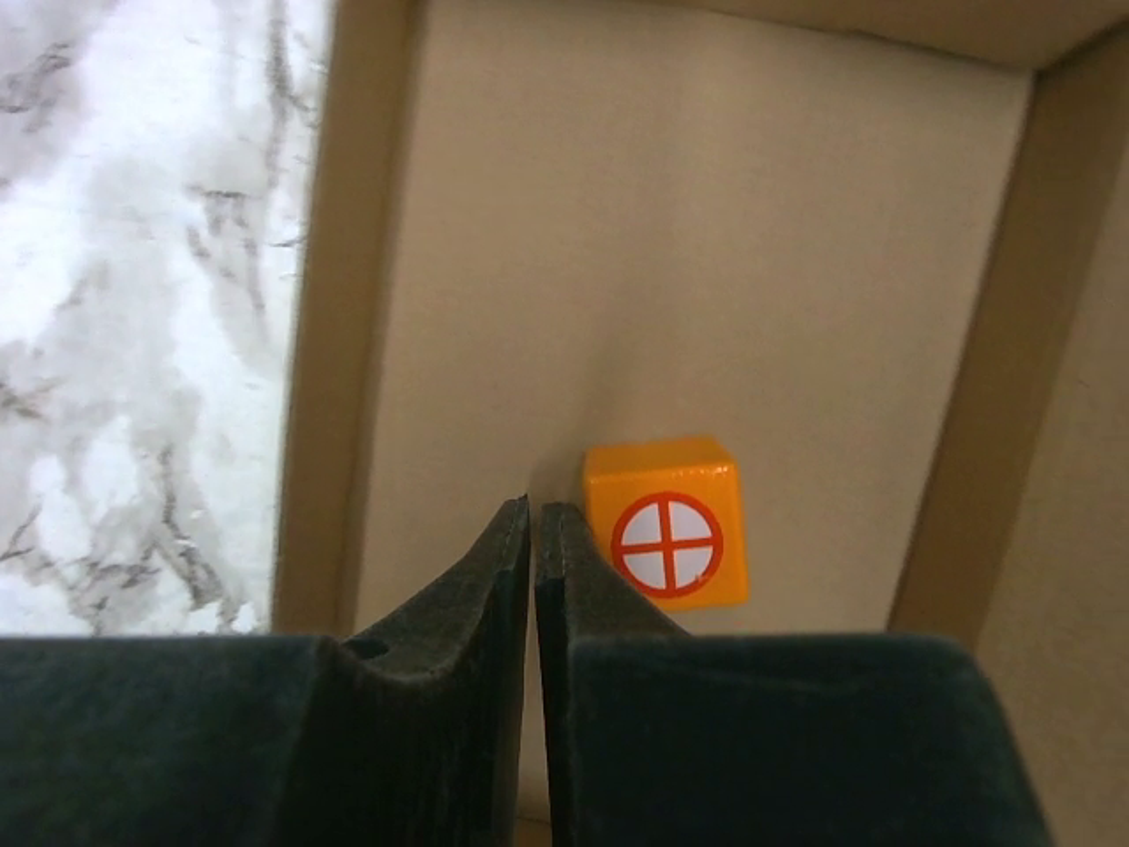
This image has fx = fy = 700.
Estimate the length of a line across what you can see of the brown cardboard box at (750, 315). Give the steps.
Actual size ≈ 14.1 cm
Endpoints: (302, 306), (1074, 323)
Size in pixels = √((1074 − 302)² + (323 − 306)²) = 772 px
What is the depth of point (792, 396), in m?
0.154
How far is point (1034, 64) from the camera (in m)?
0.137
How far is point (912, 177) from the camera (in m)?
0.145
